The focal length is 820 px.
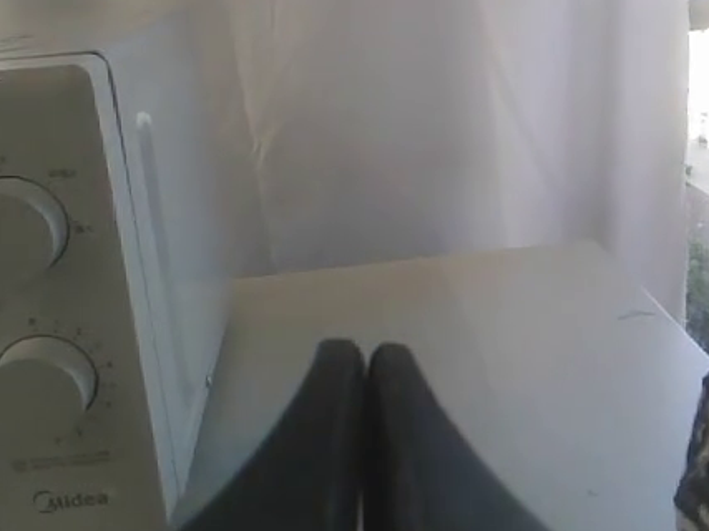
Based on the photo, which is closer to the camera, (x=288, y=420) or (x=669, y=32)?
(x=288, y=420)

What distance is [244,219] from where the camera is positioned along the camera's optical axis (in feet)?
2.301

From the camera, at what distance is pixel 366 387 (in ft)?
0.335

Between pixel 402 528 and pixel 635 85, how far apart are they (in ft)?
2.147

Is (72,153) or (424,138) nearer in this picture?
(72,153)

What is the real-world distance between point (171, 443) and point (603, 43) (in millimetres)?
465

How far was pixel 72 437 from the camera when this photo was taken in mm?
363

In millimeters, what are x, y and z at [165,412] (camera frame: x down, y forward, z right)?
(68, 395, -89)

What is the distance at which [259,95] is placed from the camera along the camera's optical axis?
65.8 centimetres

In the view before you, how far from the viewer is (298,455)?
3.40 inches

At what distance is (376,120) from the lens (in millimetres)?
668

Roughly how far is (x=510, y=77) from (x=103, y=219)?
0.430 metres

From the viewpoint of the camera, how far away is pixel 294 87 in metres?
0.655

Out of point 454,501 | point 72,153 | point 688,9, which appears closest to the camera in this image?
point 454,501

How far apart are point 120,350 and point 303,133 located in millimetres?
357

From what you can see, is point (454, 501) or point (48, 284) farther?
point (48, 284)

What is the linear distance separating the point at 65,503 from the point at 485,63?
45.1cm

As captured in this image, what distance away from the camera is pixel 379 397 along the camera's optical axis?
0.099m

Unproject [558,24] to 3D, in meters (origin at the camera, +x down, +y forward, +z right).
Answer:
(-0.195, 0.645, 0.165)

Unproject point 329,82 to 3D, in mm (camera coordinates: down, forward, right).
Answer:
(-149, 654, -20)

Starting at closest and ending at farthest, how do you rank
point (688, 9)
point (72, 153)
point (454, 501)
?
point (454, 501), point (72, 153), point (688, 9)

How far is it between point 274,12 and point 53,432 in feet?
1.276

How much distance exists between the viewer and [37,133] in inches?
11.94
